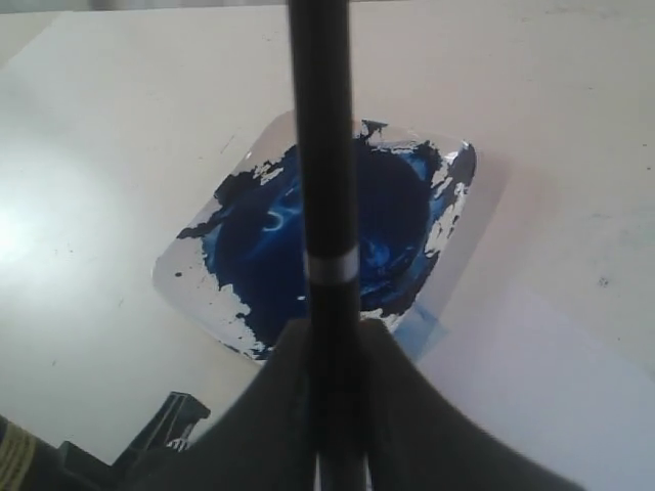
Query: From this vantage point, how far off is the handle at pixel (320, 153) (cm)?
Result: 7.9
Query: From this vantage point, how far off is the surface at (219, 212) (cm)?
Result: 51.0
Query: From this vantage point, how far off is the surface at (192, 128) (cm)?
Result: 63.7
Query: From this vantage point, how far off is the surface at (482, 458) (cm)?
Result: 6.5
